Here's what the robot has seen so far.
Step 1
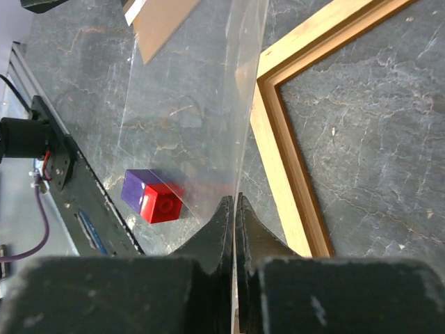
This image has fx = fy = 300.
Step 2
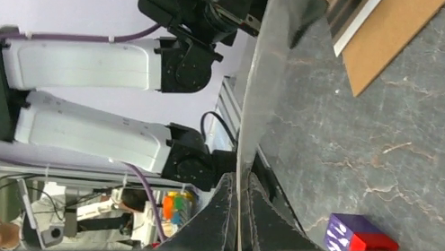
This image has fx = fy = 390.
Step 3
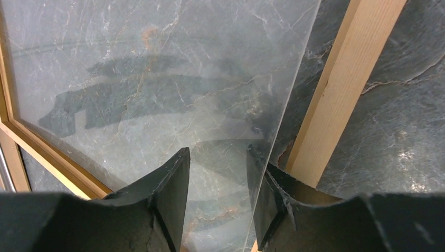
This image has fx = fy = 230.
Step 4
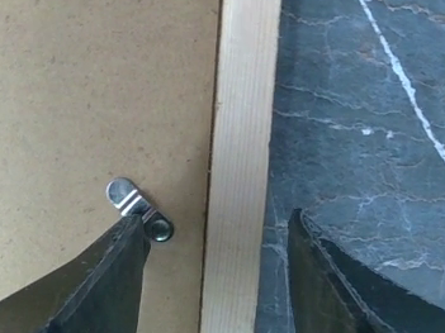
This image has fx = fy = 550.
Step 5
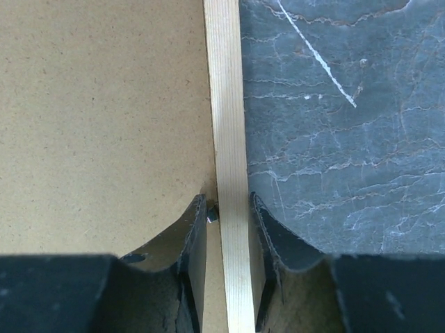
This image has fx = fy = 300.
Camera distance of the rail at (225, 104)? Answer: 15.0 cm.
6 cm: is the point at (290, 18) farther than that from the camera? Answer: Yep.
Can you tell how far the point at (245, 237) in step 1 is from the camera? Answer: 9.0 cm.
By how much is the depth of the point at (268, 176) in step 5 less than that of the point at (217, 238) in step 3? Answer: 2.5 cm.
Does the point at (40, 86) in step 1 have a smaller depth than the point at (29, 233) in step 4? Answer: Nope.
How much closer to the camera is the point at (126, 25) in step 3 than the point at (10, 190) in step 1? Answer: 50.7 cm.
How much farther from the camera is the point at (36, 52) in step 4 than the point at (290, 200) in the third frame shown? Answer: 8.6 cm.
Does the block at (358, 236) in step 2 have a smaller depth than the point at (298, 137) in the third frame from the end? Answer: Nope.
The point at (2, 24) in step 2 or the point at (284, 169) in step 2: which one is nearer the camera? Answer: The point at (284, 169) in step 2.
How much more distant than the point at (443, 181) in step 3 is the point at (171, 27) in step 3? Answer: 5.6 cm.
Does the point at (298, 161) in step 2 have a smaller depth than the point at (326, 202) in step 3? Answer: Nope.
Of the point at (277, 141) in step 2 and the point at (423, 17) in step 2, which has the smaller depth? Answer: The point at (423, 17) in step 2.
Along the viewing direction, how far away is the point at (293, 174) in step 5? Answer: 16.6 cm.
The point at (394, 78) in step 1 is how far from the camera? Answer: 16.8 cm.
